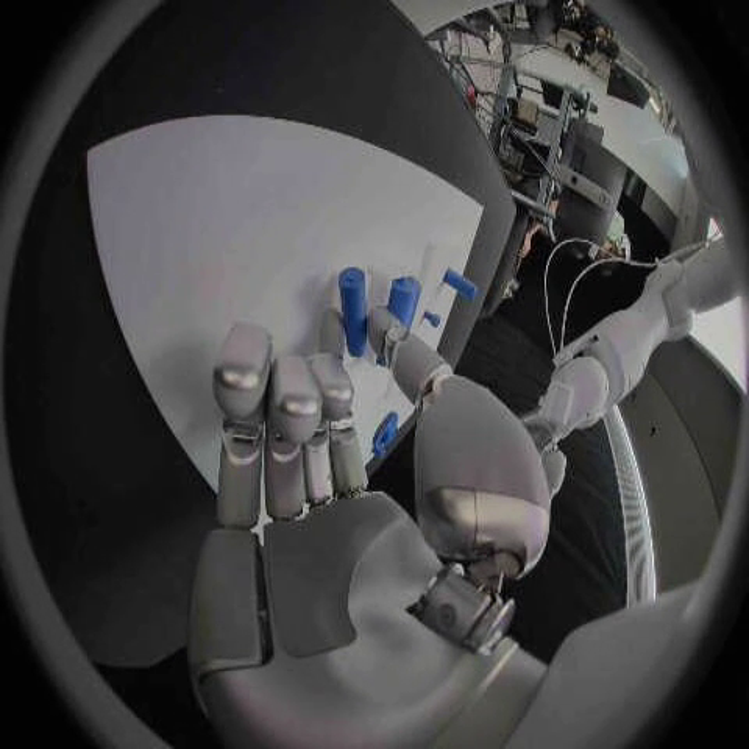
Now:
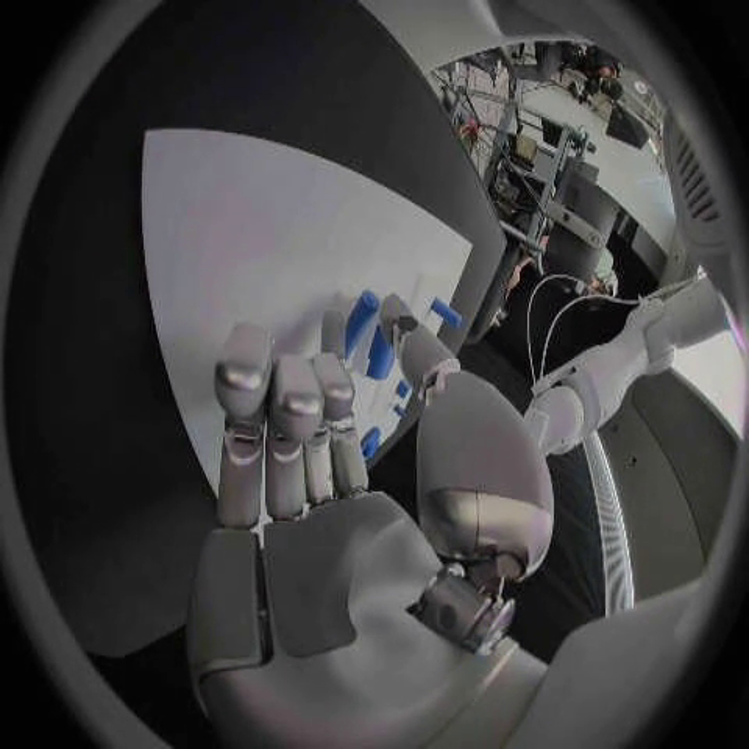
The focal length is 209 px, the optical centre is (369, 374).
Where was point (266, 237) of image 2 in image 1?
[255, 222]
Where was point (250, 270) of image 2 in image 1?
[241, 260]
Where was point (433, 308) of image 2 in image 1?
[445, 279]
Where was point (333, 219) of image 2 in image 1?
[330, 192]
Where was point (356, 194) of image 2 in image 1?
[354, 162]
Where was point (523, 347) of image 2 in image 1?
[539, 318]
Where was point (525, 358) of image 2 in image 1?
[543, 328]
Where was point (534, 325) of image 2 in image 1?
[550, 293]
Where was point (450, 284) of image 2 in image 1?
[462, 253]
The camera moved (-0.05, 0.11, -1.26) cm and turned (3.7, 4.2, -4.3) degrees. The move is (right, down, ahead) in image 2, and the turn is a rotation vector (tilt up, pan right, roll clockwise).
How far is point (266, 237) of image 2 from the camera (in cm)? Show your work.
In image 1: (255, 222)
Lens distortion: too large to triangulate
Estimated depth ≈ 8.6 cm
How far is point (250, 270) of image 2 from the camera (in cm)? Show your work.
In image 1: (241, 260)
Lens distortion: too large to triangulate
Estimated depth ≈ 8.9 cm
